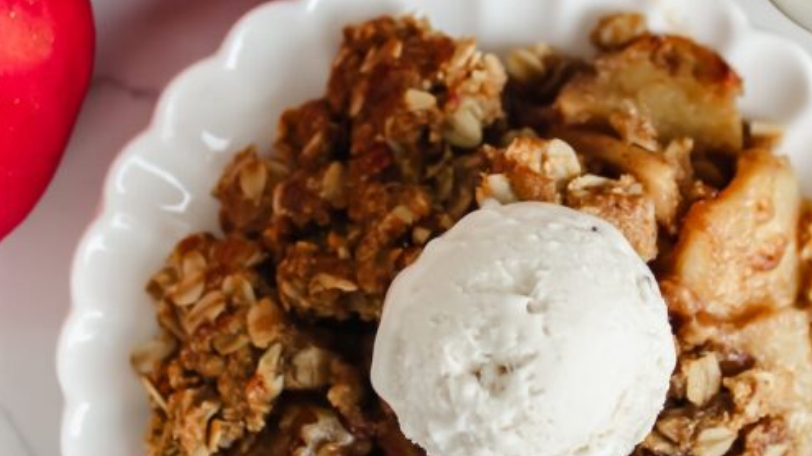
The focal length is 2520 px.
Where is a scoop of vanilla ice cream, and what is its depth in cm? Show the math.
Pixel: (525, 350)
Edge pixels: (374, 350), (673, 346)
Size in pixels = sqrt((673 - 374)**2 + (350 - 346)**2) = 299 px
True size ~ 4.8 cm
Depth = focal length * true size / size in pixels = 2520 * 4.8 / 299 = 40.5 cm
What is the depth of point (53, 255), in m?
0.49
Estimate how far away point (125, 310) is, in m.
0.46
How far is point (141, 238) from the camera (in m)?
0.47
